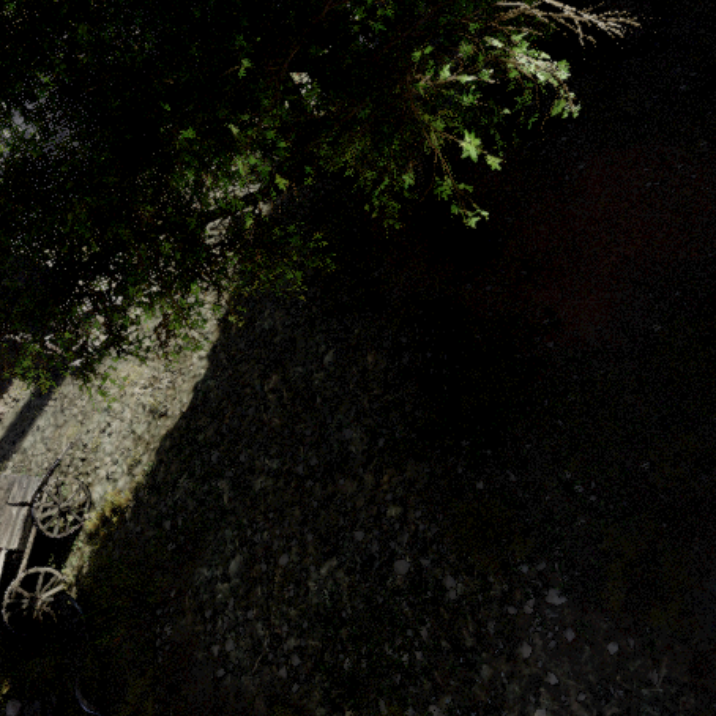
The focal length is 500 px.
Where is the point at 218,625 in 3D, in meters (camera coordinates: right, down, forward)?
(-2.29, 4.26, 8.38)

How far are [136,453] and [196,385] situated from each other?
1956 millimetres

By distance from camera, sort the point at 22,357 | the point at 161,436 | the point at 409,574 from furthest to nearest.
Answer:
the point at 161,436 > the point at 409,574 > the point at 22,357

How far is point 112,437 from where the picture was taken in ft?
38.8

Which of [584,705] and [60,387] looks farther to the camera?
[60,387]

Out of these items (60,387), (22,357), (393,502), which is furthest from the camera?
(60,387)

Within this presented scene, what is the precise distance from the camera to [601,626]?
592cm

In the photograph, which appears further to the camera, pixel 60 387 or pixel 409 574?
pixel 60 387

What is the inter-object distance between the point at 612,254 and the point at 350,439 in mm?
4994

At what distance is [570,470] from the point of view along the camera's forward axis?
6738 millimetres

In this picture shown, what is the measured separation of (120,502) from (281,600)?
4685 millimetres

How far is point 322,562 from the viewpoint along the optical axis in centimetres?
792

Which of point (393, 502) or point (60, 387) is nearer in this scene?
point (393, 502)

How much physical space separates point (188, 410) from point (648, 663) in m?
8.80

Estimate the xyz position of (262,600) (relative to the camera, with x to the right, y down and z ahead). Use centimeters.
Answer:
(-154, 376, 818)

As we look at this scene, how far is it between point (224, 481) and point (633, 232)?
8103 mm

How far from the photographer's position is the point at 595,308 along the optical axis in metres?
7.51

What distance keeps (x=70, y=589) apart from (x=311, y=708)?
620 centimetres

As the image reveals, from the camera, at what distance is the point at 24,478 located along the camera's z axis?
11.3 metres

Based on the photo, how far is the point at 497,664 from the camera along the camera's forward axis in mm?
6252

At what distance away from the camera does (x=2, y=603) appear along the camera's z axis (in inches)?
380

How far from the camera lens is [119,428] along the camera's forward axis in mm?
11872

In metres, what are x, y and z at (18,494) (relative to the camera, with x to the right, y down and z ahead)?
(-7.72, 3.03, 11.24)
